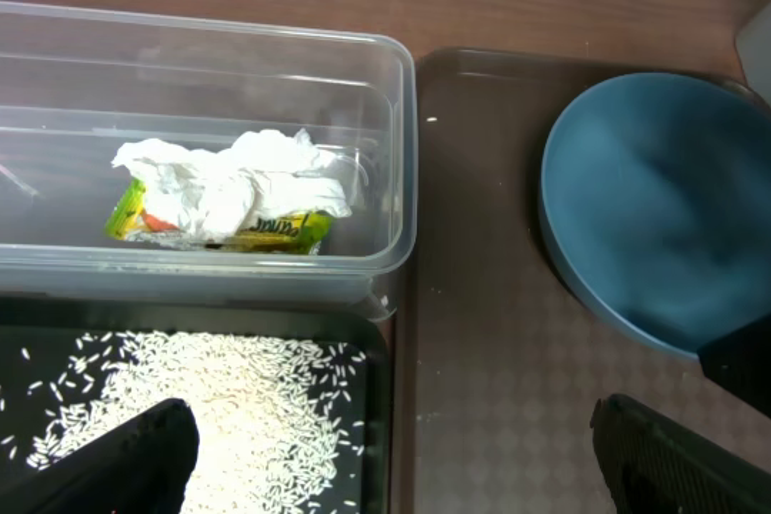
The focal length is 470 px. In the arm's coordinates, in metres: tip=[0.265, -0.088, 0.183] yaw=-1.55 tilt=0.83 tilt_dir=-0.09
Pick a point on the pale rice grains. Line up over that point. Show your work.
Pale rice grains: at (219, 407)
Spot straight below the gripper: (351, 431)
Gap right in the picture: about -0.077 m
Gap up in the picture: about 0.012 m
Picture right, in the arm's axes = (cos(yaw), sin(yaw)) = (cos(-1.55), sin(-1.55)) = (0.021, -1.000)
Picture up, in the arm's axes = (-sin(yaw), cos(yaw)) = (1.000, 0.021)
Move = gap right * picture right + gap up * picture up = -0.077 * (0.021, -1.000) + 0.012 * (1.000, 0.021) = (0.010, 0.077) m
New position = tip + move = (0.265, -0.088) + (0.010, 0.077) = (0.275, -0.011) m
Length of the move = sqrt(0.010^2 + 0.077^2) = 0.078 m
Lined up already (within 0.02 m)? 0.078 >= 0.02, so no
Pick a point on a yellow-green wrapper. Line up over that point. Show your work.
Yellow-green wrapper: at (281, 230)
Spot straight below the gripper: (351, 431)
Gap right in the picture: about -0.047 m
Gap up in the picture: about 0.110 m
Picture right, in the arm's axes = (cos(yaw), sin(yaw)) = (cos(-1.55), sin(-1.55)) = (0.021, -1.000)
Picture up, in the arm's axes = (-sin(yaw), cos(yaw)) = (1.000, 0.021)
Move = gap right * picture right + gap up * picture up = -0.047 * (0.021, -1.000) + 0.110 * (1.000, 0.021) = (0.109, 0.049) m
New position = tip + move = (0.265, -0.088) + (0.109, 0.049) = (0.374, -0.039) m
Length of the move = sqrt(0.109^2 + 0.049^2) = 0.120 m
Lined up already (within 0.02 m)? 0.120 >= 0.02, so no
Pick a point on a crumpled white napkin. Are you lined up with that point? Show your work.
Crumpled white napkin: at (247, 177)
Spot straight below the gripper: (351, 431)
Gap right in the picture: about -0.067 m
Gap up in the picture: about 0.135 m
Picture right, in the arm's axes = (cos(yaw), sin(yaw)) = (cos(-1.55), sin(-1.55)) = (0.021, -1.000)
Picture up, in the arm's axes = (-sin(yaw), cos(yaw)) = (1.000, 0.021)
Move = gap right * picture right + gap up * picture up = -0.067 * (0.021, -1.000) + 0.135 * (1.000, 0.021) = (0.134, 0.070) m
New position = tip + move = (0.265, -0.088) + (0.134, 0.070) = (0.399, -0.018) m
Length of the move = sqrt(0.134^2 + 0.070^2) = 0.151 m
Lined up (within 0.02 m)? 0.151 >= 0.02, so no
